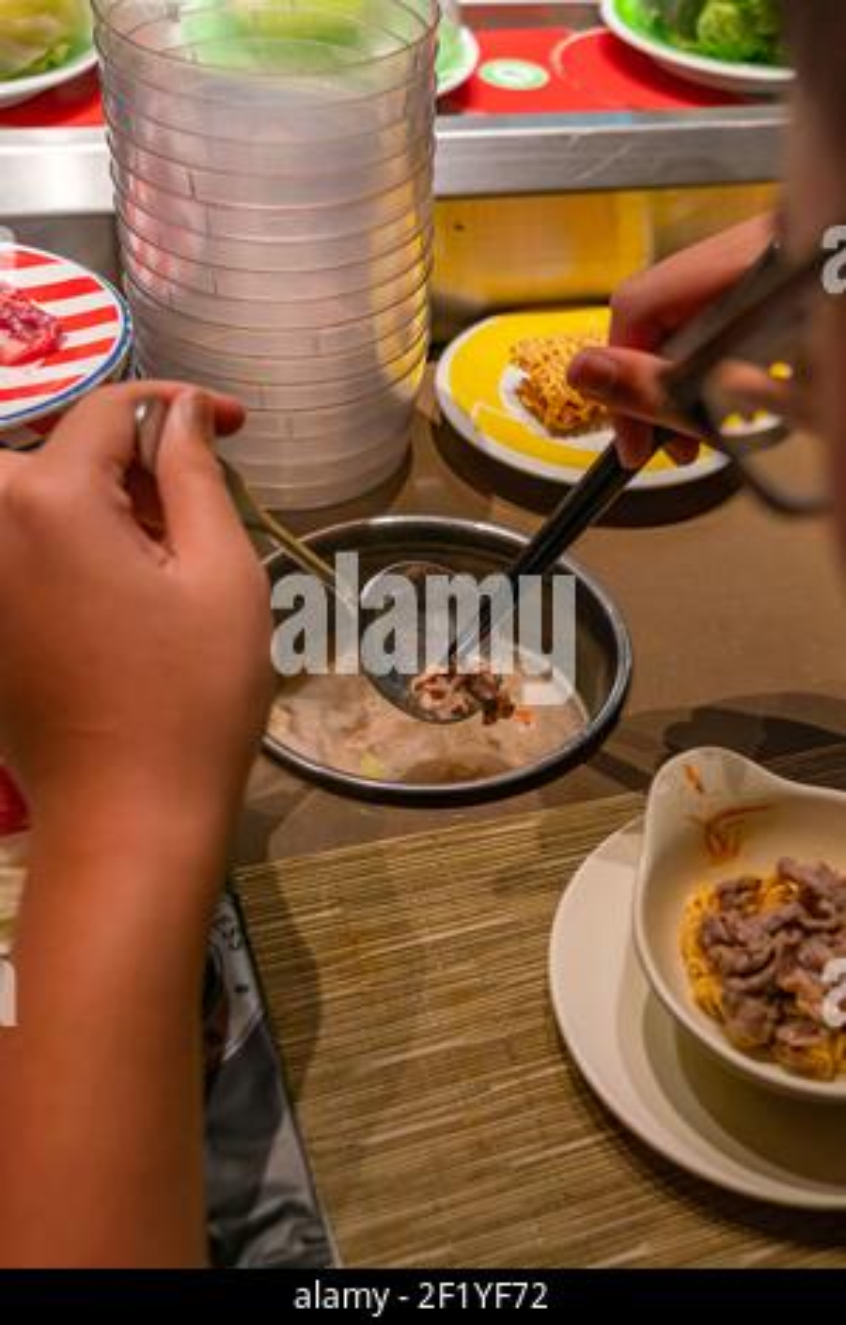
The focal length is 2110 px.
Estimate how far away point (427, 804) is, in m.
0.96
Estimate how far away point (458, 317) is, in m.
1.25
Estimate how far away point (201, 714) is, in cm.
77.3
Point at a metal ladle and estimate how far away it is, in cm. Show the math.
Location: (300, 553)
Edge pixels: (139, 404), (452, 720)
Apparent size = √((452 − 139)² + (720 − 404)²) = 445 px
Actual size ≈ 18.8 cm
Depth = focal length × actual size / apparent size = 2110 × 18.8 / 445 = 89.1 cm
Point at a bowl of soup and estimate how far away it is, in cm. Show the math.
Location: (469, 748)
Edge pixels: (269, 720), (630, 646)
Apparent size = √((630 − 269)² + (720 − 646)²) = 369 px
Actual size ≈ 18.2 cm
Depth = focal length × actual size / apparent size = 2110 × 18.2 / 369 = 104.1 cm
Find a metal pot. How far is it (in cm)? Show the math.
Location: (477, 562)
Edge pixels: (314, 534), (602, 742)
Apparent size = √((602 − 314)² + (742 − 534)²) = 355 px
Actual size ≈ 18.6 cm
Depth = focal length × actual size / apparent size = 2110 × 18.6 / 355 = 110.6 cm
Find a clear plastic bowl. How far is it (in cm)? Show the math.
Location: (258, 111)
Edge pixels: (108, 85), (430, 105)
Apparent size = √((430 − 108)² + (105 − 85)²) = 323 px
Actual size ≈ 15.4 cm
Depth = focal length × actual size / apparent size = 2110 × 15.4 / 323 = 100.6 cm
